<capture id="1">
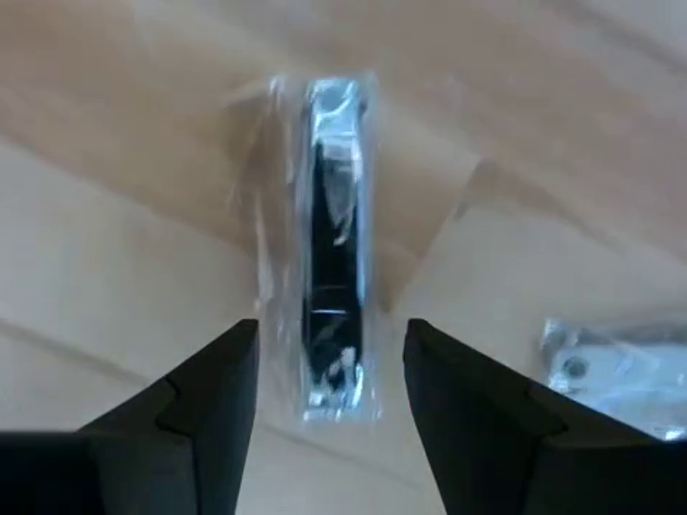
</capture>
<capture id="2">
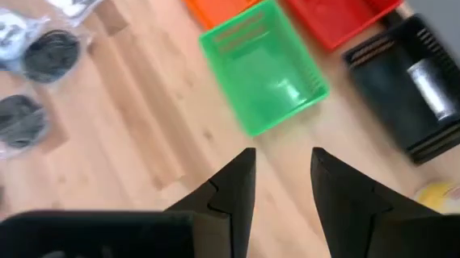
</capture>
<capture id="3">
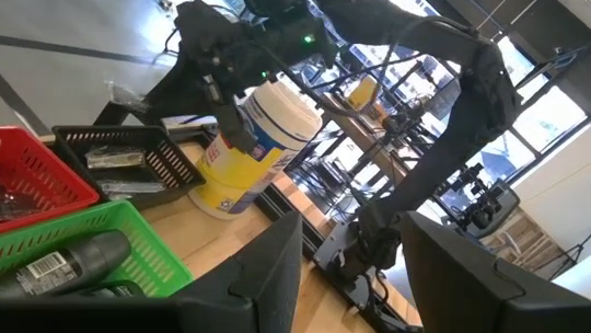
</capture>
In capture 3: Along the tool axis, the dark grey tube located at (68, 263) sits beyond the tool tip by 6 in.
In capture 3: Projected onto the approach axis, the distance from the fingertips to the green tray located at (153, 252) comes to 8 in.
